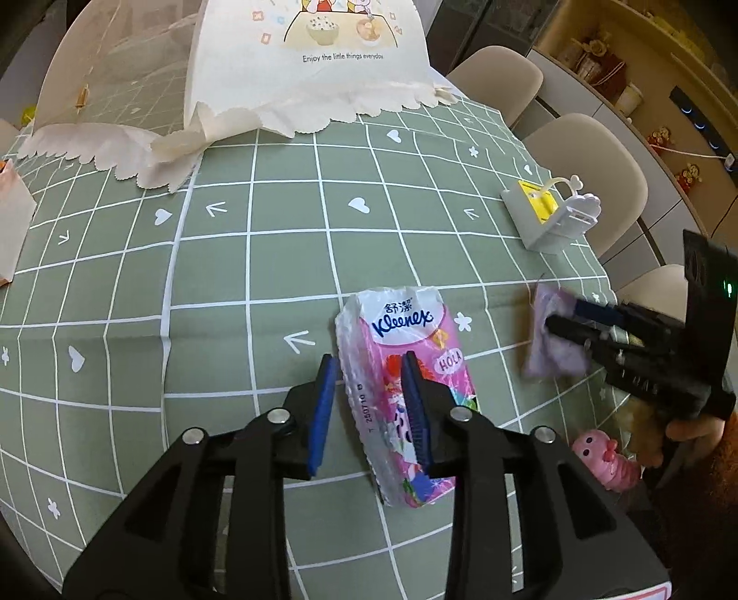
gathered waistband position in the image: No gathered waistband visible
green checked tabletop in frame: Y
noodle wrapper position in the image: Noodle wrapper not found
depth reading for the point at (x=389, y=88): 27.6 cm
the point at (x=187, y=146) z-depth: 14.9 cm
